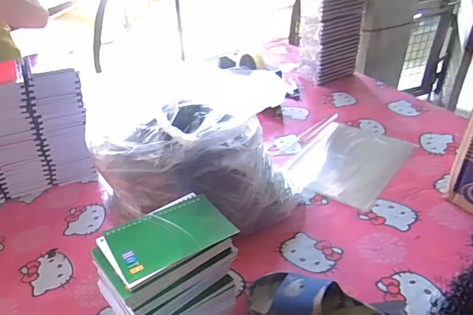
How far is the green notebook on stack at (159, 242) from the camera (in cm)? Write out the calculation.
Edges: (109, 264), (216, 208)
Actual span: about 13.1 cm
Span in pixels = sqrt((216 - 109)^2 + (264 - 208)^2) = 121 px
Focal length: about 400 px
Depth = focal length * actual span / span in pixels = 400 * 13.1 / 121 = 43.3 cm
